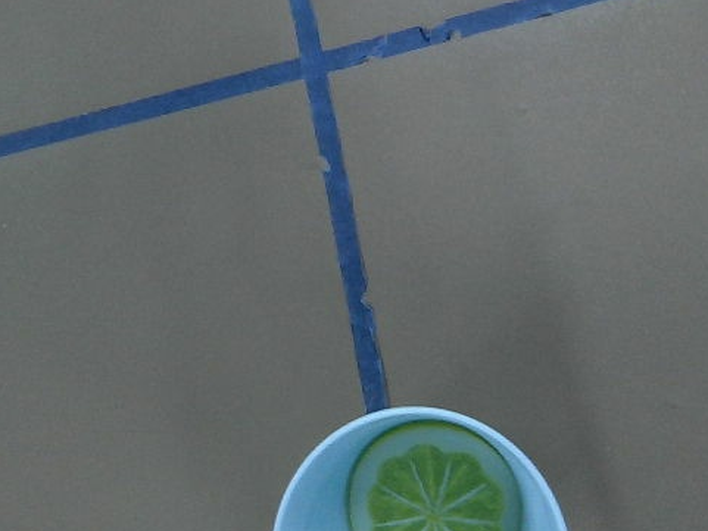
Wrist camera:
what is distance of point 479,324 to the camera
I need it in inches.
10.3 in
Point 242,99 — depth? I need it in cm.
29.2 cm
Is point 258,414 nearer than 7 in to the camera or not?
no
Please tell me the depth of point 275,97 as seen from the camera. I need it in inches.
11.4 in
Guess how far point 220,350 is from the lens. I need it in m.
0.280 m
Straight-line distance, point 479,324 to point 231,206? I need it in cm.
11.3 cm
